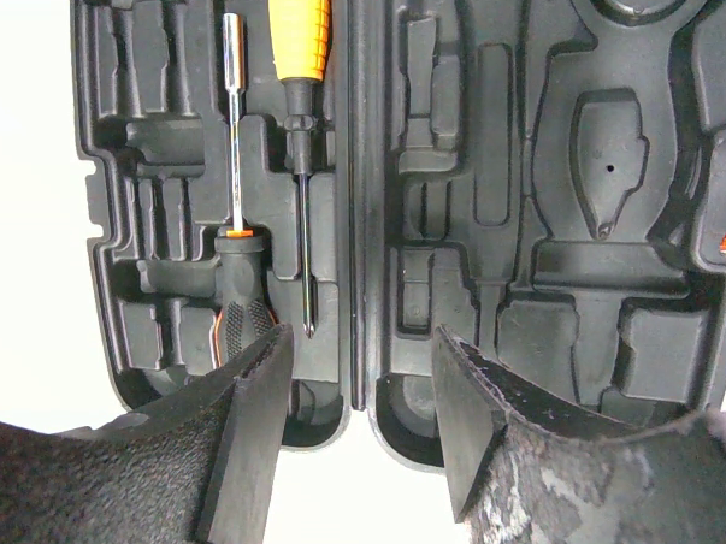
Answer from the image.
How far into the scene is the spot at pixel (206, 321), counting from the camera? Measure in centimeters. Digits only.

24.7

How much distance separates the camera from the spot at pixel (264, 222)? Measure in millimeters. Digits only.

230

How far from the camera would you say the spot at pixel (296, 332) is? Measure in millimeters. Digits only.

243

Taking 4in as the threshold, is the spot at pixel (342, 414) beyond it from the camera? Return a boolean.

true

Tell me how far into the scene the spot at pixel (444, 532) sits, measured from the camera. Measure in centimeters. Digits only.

26.1

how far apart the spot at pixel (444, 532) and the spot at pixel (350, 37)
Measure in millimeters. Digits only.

258

